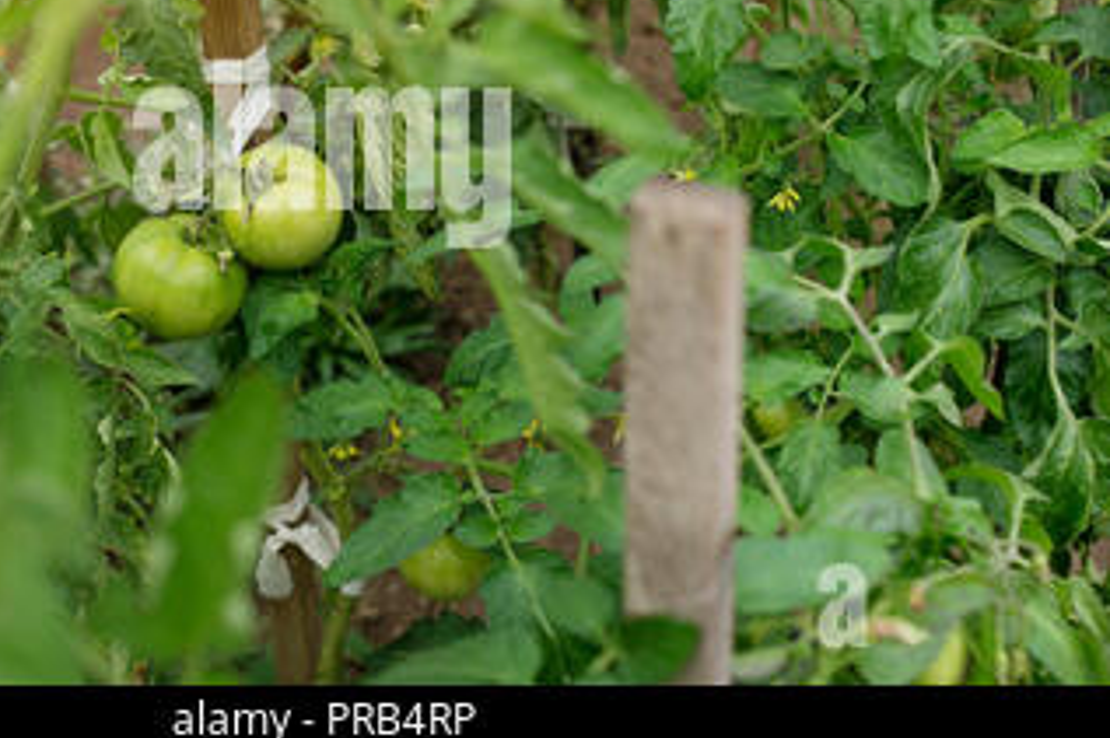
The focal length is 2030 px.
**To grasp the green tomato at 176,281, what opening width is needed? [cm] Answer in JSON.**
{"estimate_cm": 7.2}

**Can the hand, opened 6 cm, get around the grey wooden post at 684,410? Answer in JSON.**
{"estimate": true}

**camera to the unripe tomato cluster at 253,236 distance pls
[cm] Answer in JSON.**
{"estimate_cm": 111.5}

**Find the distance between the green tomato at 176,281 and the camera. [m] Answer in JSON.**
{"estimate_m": 1.114}

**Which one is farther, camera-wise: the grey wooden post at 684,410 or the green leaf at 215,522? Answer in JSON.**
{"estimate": "grey wooden post"}

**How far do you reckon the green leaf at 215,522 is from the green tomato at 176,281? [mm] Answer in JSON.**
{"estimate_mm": 485}

